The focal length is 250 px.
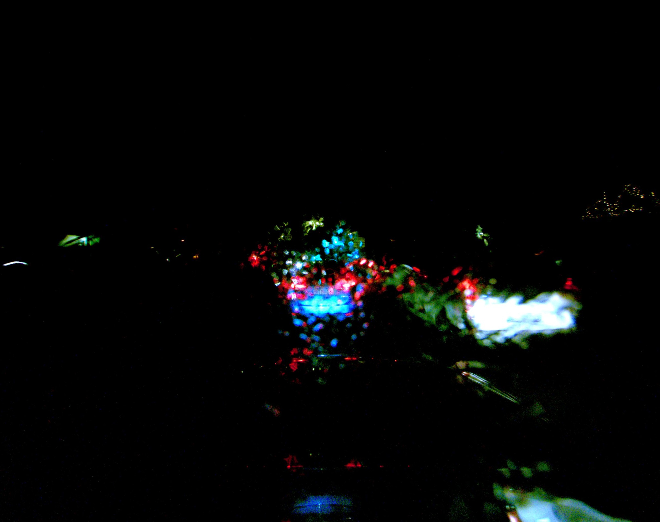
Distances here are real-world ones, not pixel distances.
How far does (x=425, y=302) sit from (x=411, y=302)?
103 cm

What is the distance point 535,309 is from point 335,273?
3460mm

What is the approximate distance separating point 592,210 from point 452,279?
18.4m

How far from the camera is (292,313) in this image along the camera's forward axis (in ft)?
17.2

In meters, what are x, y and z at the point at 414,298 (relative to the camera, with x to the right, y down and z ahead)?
(1.90, 0.91, 5.85)

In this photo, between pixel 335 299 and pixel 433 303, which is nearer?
pixel 433 303

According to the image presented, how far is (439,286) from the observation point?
4320 mm

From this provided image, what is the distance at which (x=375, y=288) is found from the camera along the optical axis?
49.5 feet

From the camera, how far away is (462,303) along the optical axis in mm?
3662

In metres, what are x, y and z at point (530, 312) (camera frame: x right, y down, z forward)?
(2.85, 0.75, 3.58)

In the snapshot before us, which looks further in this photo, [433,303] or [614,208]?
[614,208]

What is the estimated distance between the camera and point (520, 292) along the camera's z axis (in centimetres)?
357

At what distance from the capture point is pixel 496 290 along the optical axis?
141 inches

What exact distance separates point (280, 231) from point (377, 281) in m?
6.52

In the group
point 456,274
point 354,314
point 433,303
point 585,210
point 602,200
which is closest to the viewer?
point 456,274

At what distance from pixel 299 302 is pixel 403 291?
3080 mm

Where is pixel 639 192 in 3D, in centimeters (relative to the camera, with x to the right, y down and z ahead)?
(1625, -350, 1316)

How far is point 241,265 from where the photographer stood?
30.1 meters

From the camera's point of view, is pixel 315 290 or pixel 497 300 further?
pixel 315 290

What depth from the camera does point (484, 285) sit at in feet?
11.9

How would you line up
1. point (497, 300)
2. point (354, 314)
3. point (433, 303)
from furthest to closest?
point (354, 314) > point (433, 303) > point (497, 300)

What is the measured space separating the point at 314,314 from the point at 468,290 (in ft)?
9.84

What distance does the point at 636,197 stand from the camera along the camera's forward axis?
13.1 metres
